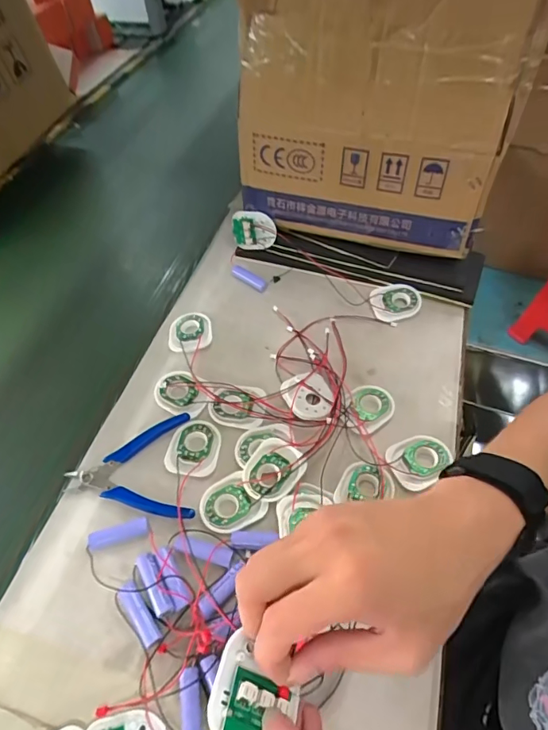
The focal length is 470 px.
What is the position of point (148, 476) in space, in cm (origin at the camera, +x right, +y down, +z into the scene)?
(-11.7, 10.4, 44.2)

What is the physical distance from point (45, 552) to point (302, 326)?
0.345 meters

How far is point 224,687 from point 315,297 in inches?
16.83

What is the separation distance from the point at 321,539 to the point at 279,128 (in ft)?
1.413

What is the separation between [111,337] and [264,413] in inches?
14.77

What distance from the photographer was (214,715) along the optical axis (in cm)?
22.7

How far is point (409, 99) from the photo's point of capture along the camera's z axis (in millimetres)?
451

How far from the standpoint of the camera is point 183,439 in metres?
0.456

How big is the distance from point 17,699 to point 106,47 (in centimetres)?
124.2

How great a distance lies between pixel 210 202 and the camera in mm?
759

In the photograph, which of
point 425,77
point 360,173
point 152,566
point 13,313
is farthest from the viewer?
point 13,313

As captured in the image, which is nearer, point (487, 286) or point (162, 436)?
point (162, 436)

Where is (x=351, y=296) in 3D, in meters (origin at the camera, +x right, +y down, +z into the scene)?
(0.094, -0.083, 0.573)

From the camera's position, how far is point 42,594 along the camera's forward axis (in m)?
0.382

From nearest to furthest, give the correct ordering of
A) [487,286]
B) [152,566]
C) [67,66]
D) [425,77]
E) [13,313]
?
[152,566], [425,77], [13,313], [67,66], [487,286]

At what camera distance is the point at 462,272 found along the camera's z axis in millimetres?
561

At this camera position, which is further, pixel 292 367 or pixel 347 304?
pixel 347 304

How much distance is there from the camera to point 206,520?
409 millimetres

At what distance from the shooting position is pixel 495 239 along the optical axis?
152.7 centimetres

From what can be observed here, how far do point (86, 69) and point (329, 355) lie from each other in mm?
1025

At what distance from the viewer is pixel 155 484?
0.437 m

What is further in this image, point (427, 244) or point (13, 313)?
point (13, 313)

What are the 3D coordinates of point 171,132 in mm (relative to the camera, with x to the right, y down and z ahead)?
(-268, -606, 1234)
